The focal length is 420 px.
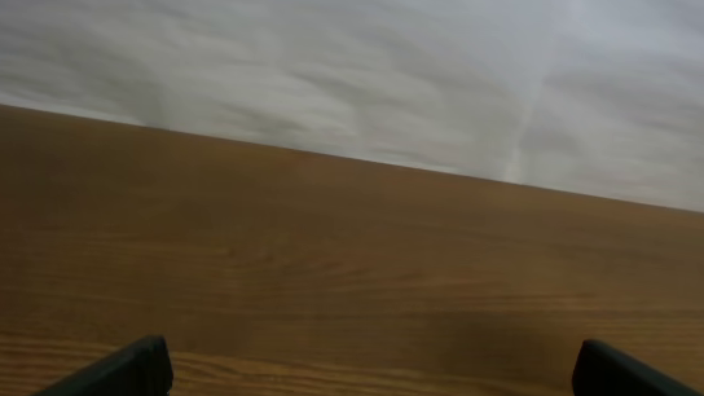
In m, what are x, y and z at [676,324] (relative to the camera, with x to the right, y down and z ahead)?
(0.330, 0.128, 0.406)

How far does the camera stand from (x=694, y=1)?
0.534 m

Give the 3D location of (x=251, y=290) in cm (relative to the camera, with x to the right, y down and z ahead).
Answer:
(-8.6, 8.0, 36.3)

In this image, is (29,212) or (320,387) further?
(29,212)

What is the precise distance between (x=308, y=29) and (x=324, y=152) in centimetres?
17.5

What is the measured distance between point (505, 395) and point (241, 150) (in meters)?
0.460

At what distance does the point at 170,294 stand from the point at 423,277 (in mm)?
231

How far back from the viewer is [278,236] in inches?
17.29

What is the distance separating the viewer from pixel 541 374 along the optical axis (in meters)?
0.325

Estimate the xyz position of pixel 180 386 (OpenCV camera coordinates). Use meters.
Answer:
(-0.112, 0.124, 0.275)

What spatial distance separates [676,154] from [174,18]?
2.497 ft

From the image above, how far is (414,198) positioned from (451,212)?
0.053 meters

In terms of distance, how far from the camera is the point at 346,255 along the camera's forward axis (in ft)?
1.400

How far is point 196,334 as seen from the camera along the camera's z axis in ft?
1.030

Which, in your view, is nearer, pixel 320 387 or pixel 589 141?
pixel 320 387

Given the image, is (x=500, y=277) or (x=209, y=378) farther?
(x=500, y=277)

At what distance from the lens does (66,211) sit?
42.2cm

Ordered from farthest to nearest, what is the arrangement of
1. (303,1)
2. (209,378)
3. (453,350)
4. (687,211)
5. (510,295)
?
(687,211) > (303,1) > (510,295) > (453,350) > (209,378)

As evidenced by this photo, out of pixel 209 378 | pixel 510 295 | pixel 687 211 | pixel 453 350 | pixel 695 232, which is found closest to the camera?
pixel 209 378

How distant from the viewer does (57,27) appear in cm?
57.7

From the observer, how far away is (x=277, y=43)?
22.72 inches

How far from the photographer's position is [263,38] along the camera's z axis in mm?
575

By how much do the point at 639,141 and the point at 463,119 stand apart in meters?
0.276
